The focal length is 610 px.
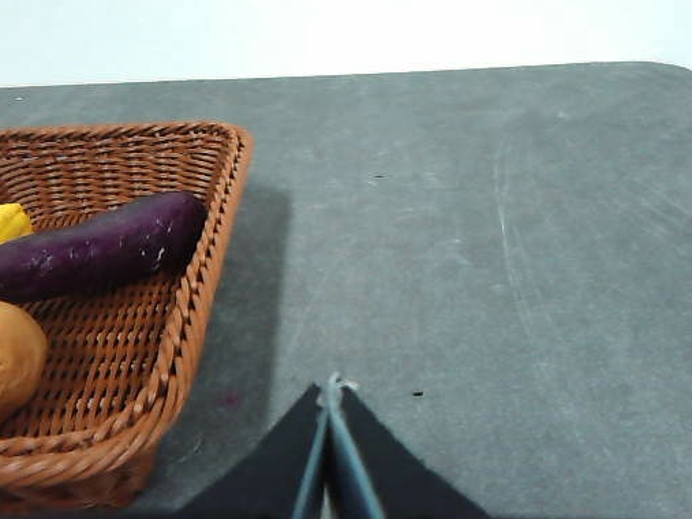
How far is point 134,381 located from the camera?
285 millimetres

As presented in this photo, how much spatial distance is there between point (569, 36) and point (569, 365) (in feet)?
1.765

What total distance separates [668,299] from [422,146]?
0.257 metres

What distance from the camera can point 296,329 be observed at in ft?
1.090

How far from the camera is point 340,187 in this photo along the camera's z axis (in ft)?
1.573

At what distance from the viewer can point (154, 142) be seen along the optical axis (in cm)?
41.2

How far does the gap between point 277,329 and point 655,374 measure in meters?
0.190

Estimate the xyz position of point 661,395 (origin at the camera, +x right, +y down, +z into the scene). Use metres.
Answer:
(0.146, 0.063, 0.287)

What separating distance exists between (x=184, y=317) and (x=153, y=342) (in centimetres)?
6.8

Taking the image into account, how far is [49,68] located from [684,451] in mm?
725

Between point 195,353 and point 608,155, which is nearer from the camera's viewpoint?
point 195,353

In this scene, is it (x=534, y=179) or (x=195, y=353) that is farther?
(x=534, y=179)

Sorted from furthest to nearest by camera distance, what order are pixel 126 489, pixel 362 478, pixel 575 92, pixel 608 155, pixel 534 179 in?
pixel 575 92 → pixel 608 155 → pixel 534 179 → pixel 126 489 → pixel 362 478

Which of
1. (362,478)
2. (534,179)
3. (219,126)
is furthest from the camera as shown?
(534,179)

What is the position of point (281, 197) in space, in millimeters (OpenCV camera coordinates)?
(-49, -47, 468)

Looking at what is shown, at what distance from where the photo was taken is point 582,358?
30.9cm

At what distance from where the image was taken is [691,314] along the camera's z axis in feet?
1.106

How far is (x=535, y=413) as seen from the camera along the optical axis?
27.9 cm

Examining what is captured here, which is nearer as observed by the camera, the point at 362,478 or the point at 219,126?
the point at 362,478

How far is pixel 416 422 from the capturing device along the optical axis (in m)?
0.275

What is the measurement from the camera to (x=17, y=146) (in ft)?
1.332

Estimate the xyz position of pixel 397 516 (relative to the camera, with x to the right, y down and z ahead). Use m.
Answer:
(0.007, 0.032, 0.077)

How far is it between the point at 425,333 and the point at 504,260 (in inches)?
3.61
